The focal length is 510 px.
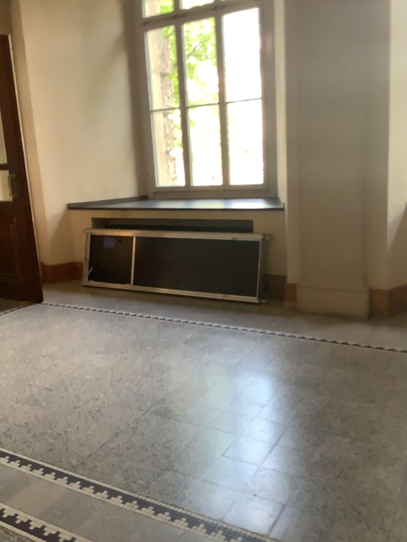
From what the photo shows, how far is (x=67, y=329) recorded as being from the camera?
4461mm

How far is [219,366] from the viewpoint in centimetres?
351

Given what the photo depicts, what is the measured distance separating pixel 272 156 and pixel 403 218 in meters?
1.31

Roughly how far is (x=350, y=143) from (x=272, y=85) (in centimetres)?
90

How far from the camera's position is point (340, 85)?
13.2ft

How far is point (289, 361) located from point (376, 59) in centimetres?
243

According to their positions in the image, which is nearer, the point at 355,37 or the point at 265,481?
the point at 265,481

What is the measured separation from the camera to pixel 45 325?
4.65 meters

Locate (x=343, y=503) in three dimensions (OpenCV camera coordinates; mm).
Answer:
(569, 949, 2101)

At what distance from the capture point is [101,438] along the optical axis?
2685 mm

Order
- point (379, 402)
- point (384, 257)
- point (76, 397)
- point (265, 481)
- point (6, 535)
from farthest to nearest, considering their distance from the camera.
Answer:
point (384, 257) → point (76, 397) → point (379, 402) → point (265, 481) → point (6, 535)

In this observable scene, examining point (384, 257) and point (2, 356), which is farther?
point (384, 257)

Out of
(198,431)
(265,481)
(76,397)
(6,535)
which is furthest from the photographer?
(76,397)

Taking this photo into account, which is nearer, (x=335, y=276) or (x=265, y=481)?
(x=265, y=481)

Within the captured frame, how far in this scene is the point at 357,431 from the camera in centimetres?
260

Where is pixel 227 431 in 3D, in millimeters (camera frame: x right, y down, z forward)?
(123, 837, 2679)

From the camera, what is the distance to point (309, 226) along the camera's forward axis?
439 centimetres

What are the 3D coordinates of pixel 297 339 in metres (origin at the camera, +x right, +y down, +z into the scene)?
(0.72, 0.53, 3.94)

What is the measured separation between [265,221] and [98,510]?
334 cm

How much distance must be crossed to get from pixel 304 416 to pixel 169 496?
920 mm

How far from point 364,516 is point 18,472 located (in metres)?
1.55

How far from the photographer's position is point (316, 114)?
4.15 metres

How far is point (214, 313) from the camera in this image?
15.3 ft
